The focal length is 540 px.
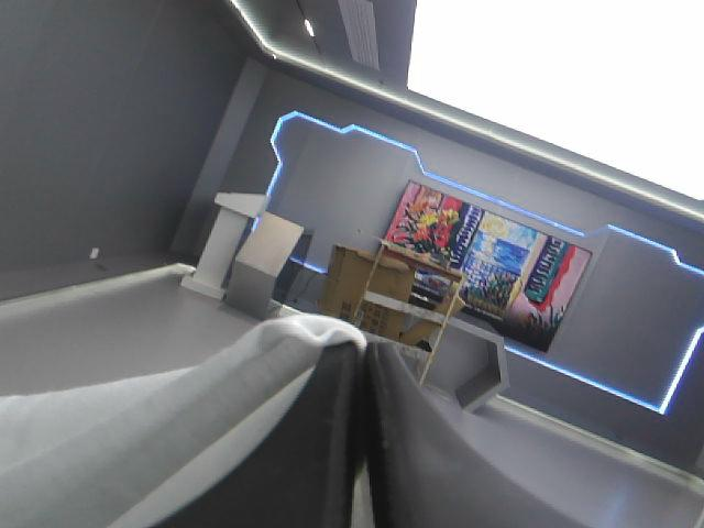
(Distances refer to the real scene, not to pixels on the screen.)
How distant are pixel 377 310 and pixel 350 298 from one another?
26.2cm

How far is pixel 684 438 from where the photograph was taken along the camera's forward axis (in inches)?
217.26

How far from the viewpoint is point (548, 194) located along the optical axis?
5.804 m

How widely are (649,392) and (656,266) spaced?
127.2 cm

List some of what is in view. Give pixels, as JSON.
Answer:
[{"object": "T-shirt", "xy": [166, 407]}]

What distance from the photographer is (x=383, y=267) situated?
14.777 ft

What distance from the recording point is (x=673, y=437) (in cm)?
551.8

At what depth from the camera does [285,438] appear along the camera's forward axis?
0.081 m

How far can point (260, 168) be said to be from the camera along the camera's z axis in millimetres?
5953

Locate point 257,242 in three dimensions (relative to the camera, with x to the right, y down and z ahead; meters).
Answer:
(-0.862, 0.039, 5.033)

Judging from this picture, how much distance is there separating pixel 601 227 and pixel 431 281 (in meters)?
2.173

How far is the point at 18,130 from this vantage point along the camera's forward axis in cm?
305.7

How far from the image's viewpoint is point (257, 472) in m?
0.072

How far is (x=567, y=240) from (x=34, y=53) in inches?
195.38

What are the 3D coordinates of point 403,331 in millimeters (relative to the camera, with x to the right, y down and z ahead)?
(452, 808, 4697)
